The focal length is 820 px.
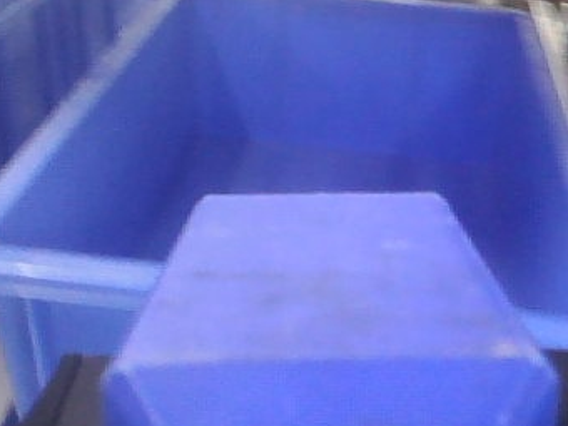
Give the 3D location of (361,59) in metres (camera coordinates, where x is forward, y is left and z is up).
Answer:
(0.811, -0.077, 0.153)

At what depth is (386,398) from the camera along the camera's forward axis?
0.239ft

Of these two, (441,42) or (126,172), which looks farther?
(441,42)

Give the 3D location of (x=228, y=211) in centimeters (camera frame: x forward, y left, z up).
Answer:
(11.5, 0.8, 0.0)

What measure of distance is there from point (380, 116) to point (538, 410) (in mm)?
777

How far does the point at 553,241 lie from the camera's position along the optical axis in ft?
1.758

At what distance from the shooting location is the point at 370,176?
31.79 inches

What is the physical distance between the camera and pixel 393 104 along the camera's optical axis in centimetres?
82.8

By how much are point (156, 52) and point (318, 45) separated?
0.553 feet

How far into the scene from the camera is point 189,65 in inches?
32.10

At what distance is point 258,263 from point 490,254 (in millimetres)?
623

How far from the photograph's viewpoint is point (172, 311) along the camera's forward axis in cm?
8.7

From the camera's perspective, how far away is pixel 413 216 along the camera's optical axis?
0.360ft

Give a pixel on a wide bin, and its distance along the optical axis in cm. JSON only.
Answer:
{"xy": [346, 126], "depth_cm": 84.7}

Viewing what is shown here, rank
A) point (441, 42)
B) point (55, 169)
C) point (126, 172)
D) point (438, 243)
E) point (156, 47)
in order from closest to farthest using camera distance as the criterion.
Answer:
point (438, 243) → point (55, 169) → point (126, 172) → point (156, 47) → point (441, 42)

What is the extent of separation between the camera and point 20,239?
1.540 feet

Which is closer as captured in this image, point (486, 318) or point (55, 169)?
point (486, 318)

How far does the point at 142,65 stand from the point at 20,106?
0.370 ft
